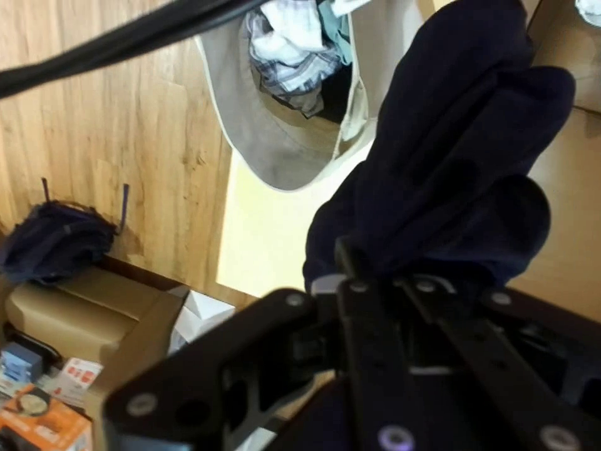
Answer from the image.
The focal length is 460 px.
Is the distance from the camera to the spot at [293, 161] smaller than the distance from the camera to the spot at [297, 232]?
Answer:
Yes.
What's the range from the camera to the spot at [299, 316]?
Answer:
4.6 inches.
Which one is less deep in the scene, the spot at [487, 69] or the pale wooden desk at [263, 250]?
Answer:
The spot at [487, 69].
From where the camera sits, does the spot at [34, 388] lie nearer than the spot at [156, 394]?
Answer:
No.
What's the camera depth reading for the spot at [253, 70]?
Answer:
37.3 inches.
